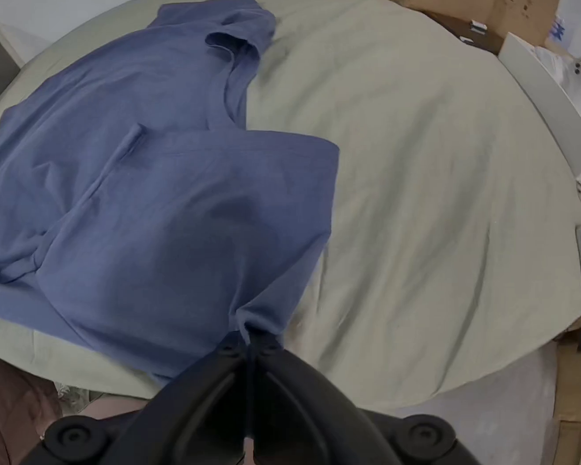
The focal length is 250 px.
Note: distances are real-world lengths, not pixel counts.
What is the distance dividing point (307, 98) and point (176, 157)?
130mm

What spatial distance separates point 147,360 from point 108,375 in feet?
0.147

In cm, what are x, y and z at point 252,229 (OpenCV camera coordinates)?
(-2.4, -0.2, 16.2)

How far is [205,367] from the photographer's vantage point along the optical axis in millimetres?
75

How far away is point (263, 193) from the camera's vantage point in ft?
0.557

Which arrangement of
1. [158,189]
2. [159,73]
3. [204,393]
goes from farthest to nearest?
[159,73] > [158,189] > [204,393]

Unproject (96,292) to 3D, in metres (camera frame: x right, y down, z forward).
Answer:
(-0.140, 0.045, 0.142)

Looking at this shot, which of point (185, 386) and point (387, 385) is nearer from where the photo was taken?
point (185, 386)

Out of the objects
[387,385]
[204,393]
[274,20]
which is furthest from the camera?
[274,20]

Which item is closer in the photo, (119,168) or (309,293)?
(309,293)

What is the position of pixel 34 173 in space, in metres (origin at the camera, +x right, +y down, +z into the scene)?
(-0.280, -0.068, 0.172)

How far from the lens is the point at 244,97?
21.6cm

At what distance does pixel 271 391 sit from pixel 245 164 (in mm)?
149

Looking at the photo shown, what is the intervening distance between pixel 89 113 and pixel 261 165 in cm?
23.4

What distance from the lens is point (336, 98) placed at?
0.212 m

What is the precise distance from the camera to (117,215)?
16.6cm

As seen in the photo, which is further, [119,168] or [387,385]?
[119,168]

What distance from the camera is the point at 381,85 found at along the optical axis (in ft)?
0.732

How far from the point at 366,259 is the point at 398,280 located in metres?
0.026

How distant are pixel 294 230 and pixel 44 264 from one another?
0.729 feet

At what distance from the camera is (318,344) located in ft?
0.453

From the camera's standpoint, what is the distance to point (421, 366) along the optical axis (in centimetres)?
13.6

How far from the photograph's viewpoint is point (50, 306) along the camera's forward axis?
141 mm
